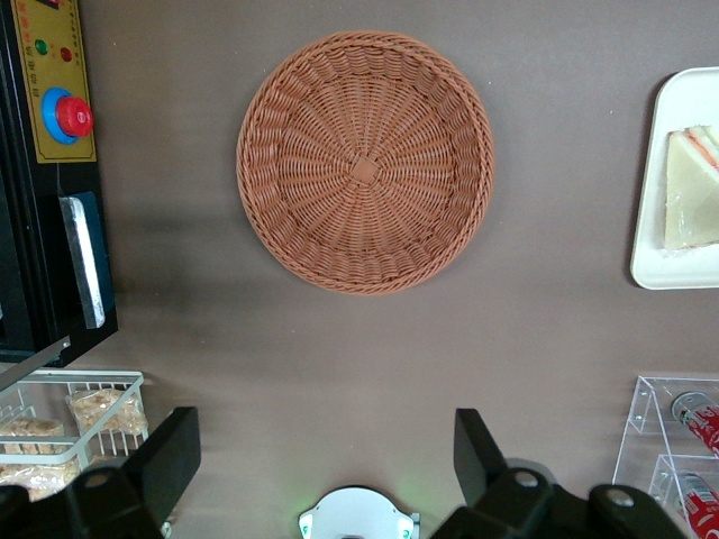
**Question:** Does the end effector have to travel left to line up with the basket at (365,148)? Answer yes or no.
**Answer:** no

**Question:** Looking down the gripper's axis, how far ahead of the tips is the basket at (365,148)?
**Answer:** around 389 millimetres

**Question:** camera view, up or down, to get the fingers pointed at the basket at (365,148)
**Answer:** up

